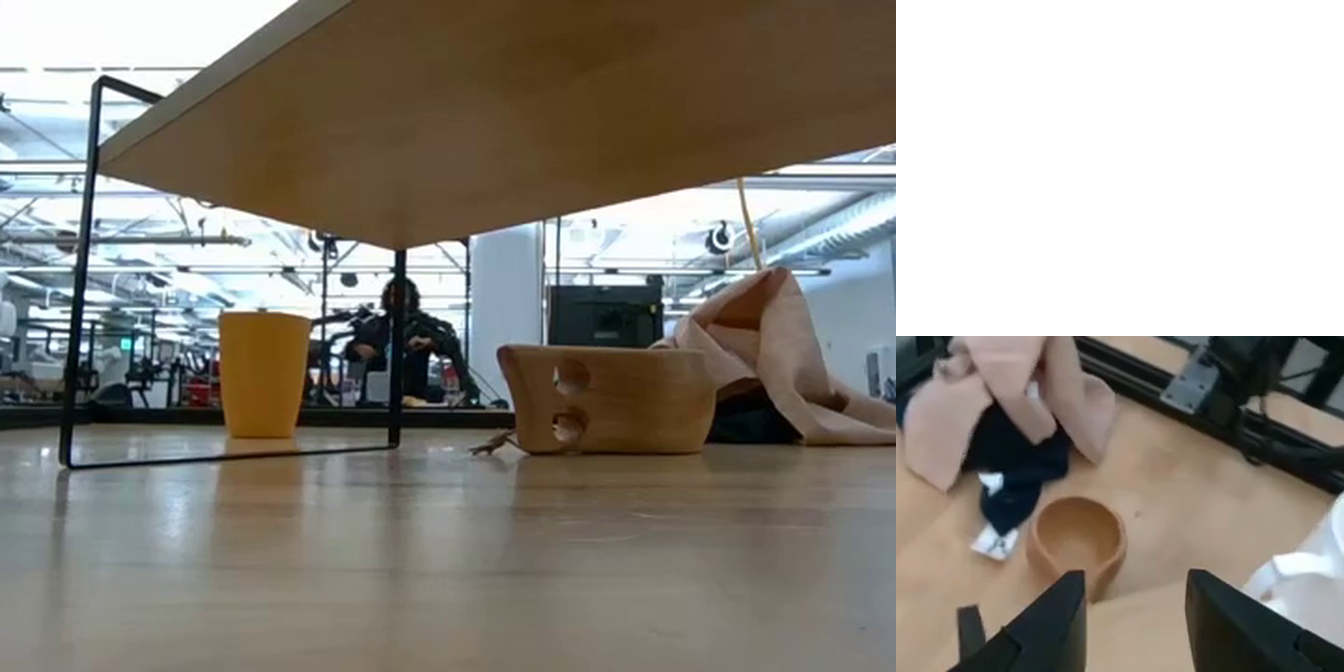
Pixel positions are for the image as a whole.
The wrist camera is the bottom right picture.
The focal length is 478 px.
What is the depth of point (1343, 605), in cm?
25.3
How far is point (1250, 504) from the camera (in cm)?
58.9
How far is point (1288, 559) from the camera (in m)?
0.251
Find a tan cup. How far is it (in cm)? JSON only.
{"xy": [1078, 539], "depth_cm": 48.0}
